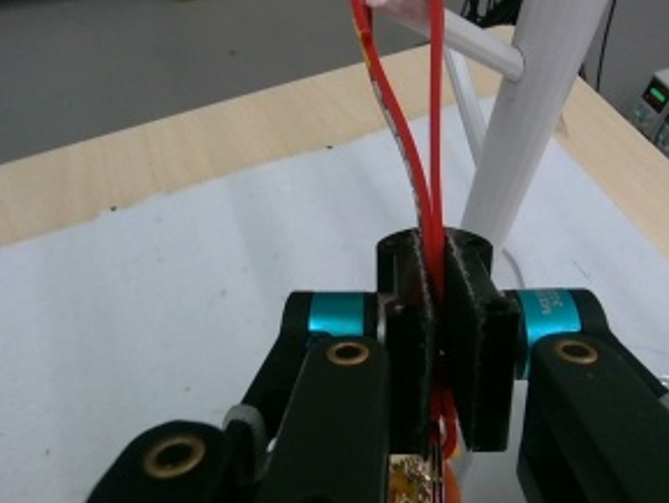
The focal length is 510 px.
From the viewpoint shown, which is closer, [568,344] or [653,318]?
[568,344]

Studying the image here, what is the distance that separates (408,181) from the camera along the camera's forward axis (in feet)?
0.962

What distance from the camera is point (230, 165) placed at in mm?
327

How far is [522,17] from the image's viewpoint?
5.15 inches

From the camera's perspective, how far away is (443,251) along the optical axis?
101mm

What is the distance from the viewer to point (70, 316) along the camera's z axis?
9.92 inches

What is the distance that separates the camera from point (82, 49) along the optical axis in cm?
139.5

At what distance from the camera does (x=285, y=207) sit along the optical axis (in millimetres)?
286

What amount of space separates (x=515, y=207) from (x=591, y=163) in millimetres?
174

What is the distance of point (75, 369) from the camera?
0.777 feet

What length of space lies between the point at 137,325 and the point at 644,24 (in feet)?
5.961

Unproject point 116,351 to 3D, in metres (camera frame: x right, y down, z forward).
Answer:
(-0.100, 0.046, 0.241)

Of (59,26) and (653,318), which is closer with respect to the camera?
(653,318)

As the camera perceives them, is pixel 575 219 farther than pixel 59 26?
No

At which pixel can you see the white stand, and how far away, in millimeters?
(540,91), 138 millimeters

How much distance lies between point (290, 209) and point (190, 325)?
0.271ft

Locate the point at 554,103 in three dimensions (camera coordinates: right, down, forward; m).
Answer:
(0.064, -0.043, 0.141)

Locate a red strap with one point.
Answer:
[403,126]

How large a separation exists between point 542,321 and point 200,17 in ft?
5.300
